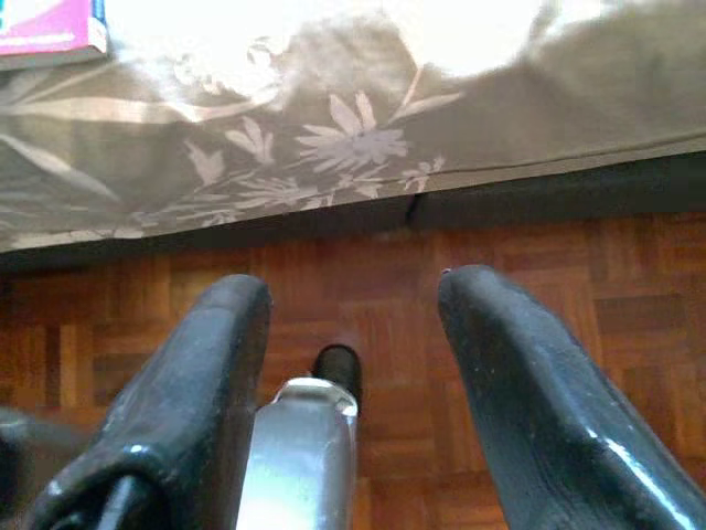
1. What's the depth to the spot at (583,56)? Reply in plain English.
From where the picture was taken, the spot at (583,56) is about 0.282 m away.
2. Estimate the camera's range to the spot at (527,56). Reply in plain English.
The z-distance from the camera to the spot at (527,56) is 0.278 m.
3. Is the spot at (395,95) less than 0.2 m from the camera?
No
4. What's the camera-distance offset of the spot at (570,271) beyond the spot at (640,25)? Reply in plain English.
The spot at (570,271) is farther from the camera than the spot at (640,25) by 0.411 m.
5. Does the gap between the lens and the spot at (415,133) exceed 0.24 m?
Yes
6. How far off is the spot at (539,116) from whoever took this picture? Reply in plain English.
From the viewpoint of this photo, the spot at (539,116) is 0.316 m away.
